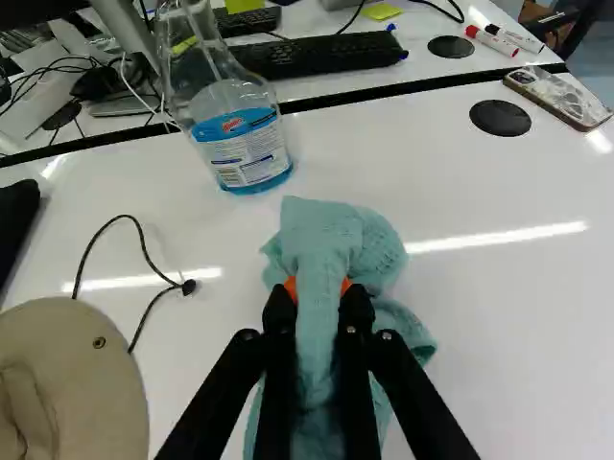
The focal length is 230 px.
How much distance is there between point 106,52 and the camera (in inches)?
16.77

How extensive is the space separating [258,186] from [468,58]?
0.480 m

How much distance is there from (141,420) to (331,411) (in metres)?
0.208

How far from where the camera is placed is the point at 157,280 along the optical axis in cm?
27.6

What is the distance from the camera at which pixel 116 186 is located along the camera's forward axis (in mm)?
352

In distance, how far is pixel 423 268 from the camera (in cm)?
25.9

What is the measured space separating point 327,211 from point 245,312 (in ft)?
0.510

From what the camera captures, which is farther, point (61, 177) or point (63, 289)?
point (61, 177)

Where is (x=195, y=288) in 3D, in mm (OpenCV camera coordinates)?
(-141, 59, 268)

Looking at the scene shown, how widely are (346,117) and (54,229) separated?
480 mm

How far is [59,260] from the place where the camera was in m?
0.300

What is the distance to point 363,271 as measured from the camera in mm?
170

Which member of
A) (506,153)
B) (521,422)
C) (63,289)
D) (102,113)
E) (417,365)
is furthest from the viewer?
(102,113)

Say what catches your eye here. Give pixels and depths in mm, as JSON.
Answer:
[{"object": "green towel", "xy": [324, 240], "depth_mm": 147}]

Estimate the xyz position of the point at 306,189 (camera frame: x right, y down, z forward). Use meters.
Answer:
(-0.013, -0.071, 0.327)

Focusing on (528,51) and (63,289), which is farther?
(528,51)

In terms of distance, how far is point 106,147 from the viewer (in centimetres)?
39.8

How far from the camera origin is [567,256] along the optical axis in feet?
0.823
